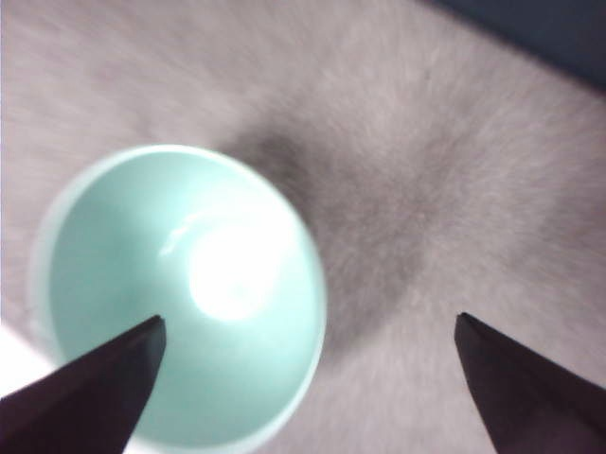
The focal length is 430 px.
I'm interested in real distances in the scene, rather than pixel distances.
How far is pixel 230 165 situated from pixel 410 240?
8.6cm

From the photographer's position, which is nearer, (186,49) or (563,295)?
(563,295)

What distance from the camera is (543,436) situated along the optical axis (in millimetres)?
84

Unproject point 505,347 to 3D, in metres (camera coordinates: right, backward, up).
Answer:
(0.045, -0.099, -0.028)

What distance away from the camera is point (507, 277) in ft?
0.60

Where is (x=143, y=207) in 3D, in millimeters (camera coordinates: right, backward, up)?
(-72, -183, 8)

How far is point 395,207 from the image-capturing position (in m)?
0.19

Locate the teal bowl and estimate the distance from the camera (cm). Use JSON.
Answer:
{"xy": [180, 302], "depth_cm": 20.7}

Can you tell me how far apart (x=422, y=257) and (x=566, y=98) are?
3.37 inches

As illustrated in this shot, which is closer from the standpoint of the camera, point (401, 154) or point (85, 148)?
point (401, 154)

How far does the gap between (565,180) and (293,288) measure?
12.4 centimetres

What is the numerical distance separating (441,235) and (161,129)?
147mm

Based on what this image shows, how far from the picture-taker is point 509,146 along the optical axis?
0.18m

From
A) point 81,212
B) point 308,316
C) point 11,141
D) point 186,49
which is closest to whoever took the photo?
point 81,212

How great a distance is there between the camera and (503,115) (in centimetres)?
17.7

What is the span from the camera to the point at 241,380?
0.18m

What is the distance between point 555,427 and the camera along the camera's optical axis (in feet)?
0.26

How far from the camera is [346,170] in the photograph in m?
0.20
